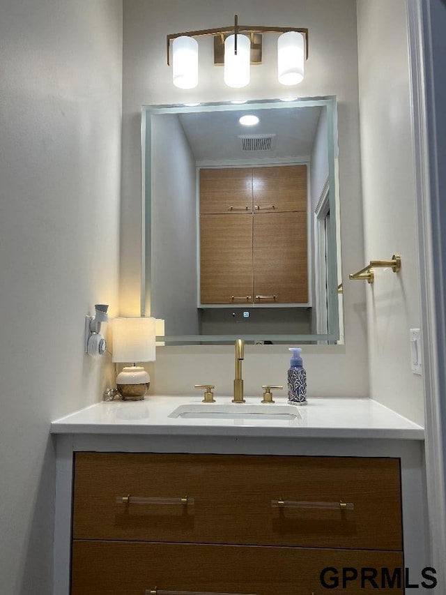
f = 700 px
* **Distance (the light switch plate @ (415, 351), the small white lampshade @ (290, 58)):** 1.14 meters.
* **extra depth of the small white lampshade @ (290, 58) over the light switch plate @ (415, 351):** 0.62 meters.
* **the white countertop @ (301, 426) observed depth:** 1.72 meters.
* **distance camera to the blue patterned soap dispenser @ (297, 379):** 2.13 meters.
